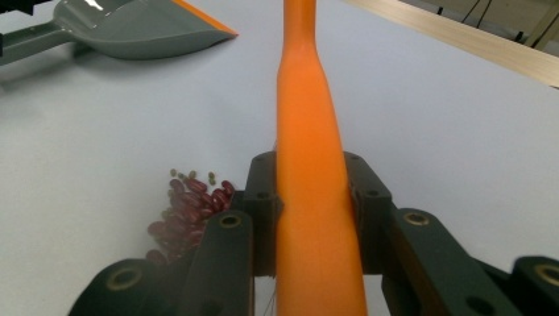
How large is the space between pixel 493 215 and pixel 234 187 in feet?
0.570

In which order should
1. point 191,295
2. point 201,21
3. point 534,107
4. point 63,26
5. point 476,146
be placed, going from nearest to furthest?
1. point 191,295
2. point 476,146
3. point 534,107
4. point 63,26
5. point 201,21

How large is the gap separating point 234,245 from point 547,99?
32.2cm

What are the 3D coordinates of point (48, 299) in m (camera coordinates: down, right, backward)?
(0.079, -0.129, -0.159)

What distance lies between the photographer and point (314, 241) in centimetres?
7.4

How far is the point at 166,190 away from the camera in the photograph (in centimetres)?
20.2

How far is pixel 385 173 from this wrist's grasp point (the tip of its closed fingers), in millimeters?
118

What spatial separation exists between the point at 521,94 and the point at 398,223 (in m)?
0.281

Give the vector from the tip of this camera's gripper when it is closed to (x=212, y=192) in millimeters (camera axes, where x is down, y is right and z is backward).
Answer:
(18, -54, -84)

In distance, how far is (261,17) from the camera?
353 millimetres

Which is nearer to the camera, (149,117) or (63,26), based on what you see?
(149,117)

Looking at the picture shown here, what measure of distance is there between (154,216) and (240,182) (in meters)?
0.061

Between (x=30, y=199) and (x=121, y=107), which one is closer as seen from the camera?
(x=30, y=199)

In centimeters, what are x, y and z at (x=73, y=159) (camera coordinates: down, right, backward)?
(0.2, -15.9, -22.0)

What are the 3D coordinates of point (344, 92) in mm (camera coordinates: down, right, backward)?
(-59, 60, -263)

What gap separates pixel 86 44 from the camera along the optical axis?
279mm

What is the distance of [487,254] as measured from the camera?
0.170m

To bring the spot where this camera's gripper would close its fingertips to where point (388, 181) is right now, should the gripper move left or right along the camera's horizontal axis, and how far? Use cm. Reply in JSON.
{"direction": "right", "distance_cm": 6.9}

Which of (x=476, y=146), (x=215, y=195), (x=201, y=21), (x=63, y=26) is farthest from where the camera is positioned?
(x=201, y=21)

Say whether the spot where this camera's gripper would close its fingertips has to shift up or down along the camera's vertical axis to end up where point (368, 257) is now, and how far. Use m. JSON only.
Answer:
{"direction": "down", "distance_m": 0.020}

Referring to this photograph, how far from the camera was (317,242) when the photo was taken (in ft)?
0.240

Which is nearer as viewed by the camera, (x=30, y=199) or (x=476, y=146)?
(x=30, y=199)

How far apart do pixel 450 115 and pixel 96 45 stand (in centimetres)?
33.4

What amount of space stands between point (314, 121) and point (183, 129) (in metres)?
0.170

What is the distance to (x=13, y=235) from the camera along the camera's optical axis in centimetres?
18.2

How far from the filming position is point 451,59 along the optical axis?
292 mm

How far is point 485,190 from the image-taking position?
19.7 centimetres
